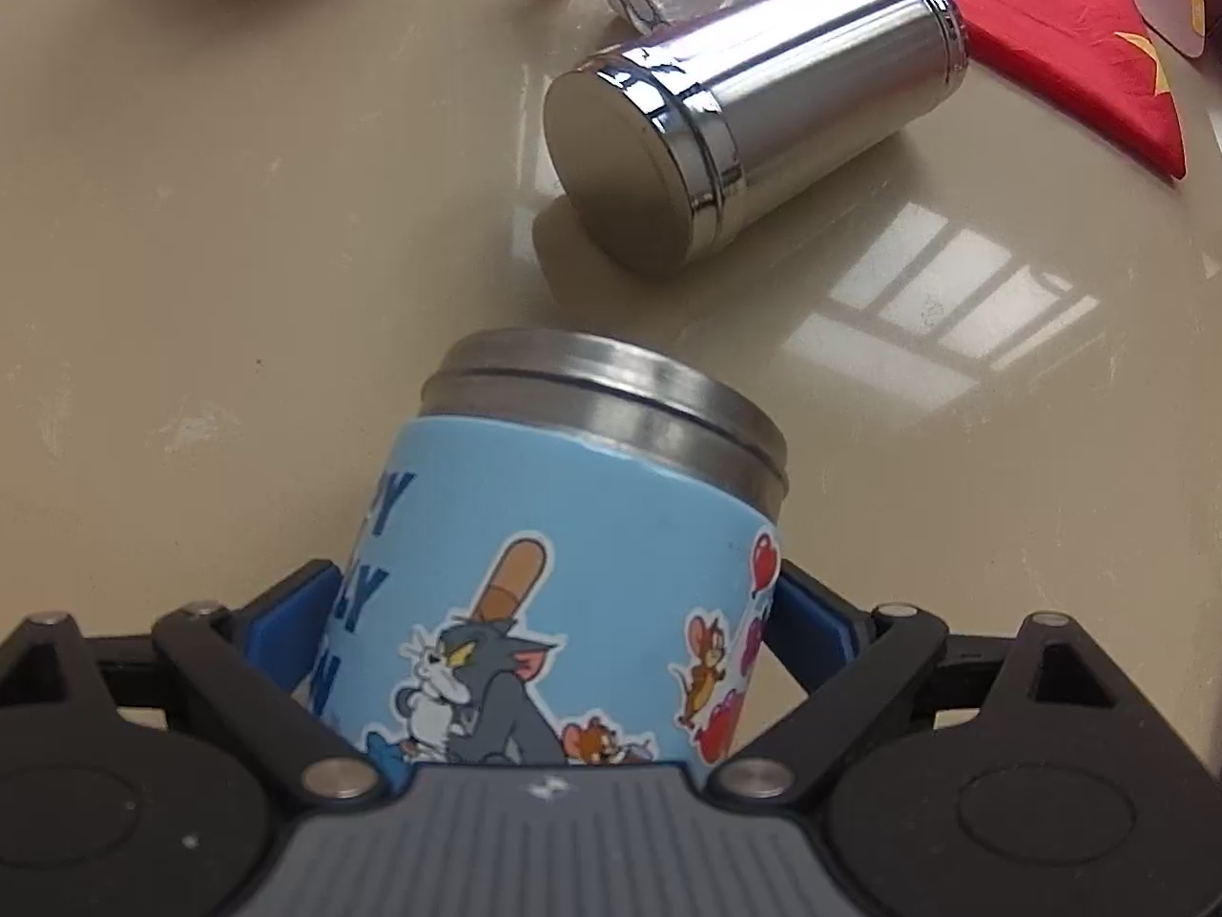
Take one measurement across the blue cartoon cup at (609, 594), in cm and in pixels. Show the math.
Real span ≈ 6.5 cm
Edge pixels: (364, 519), (761, 641)
Span in pixels = √((761 - 364)² + (641 - 519)²) = 415 px
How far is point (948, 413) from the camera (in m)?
0.20
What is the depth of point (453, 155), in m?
0.22
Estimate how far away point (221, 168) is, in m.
0.21
